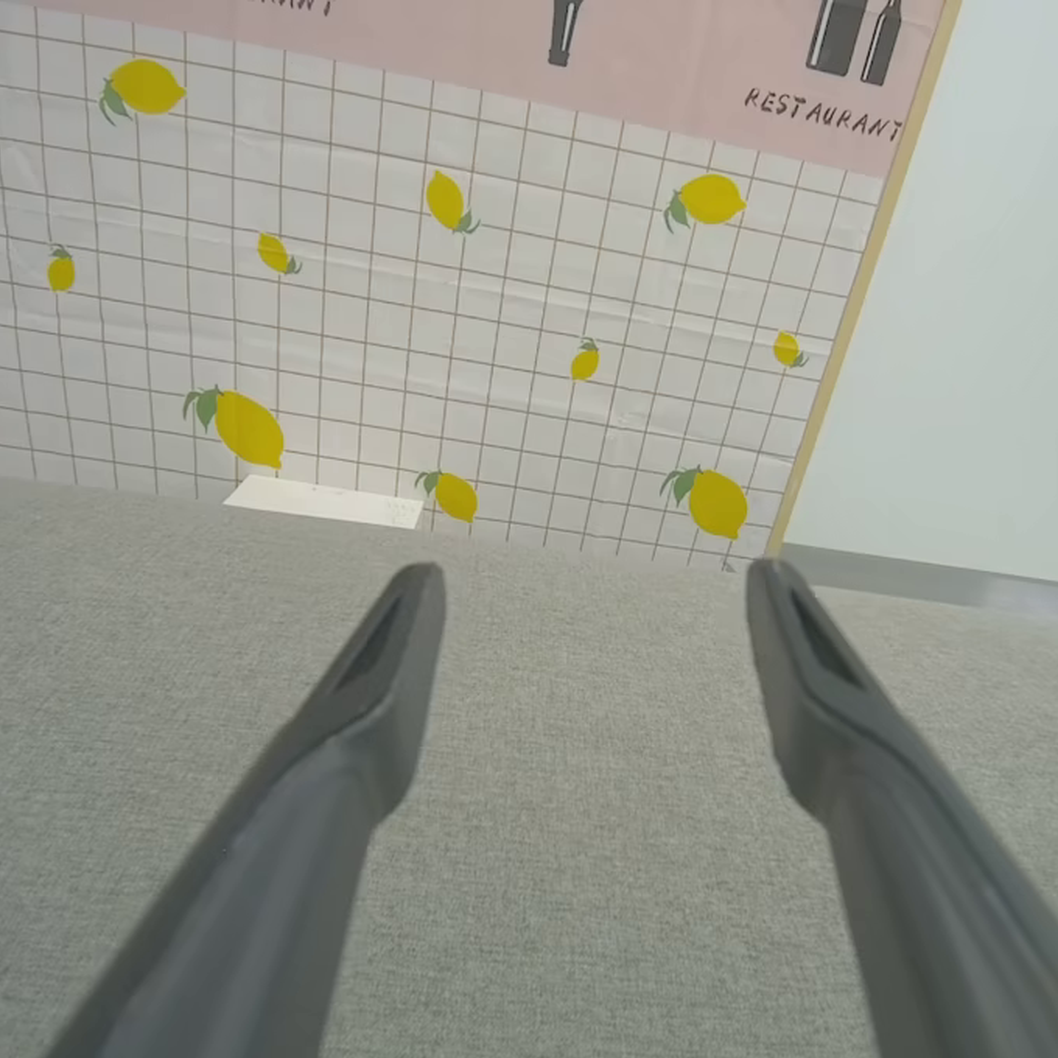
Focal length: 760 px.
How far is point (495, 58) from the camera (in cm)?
74.7
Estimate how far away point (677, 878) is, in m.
0.250
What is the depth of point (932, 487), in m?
1.120
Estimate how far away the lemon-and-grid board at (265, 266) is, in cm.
84.4
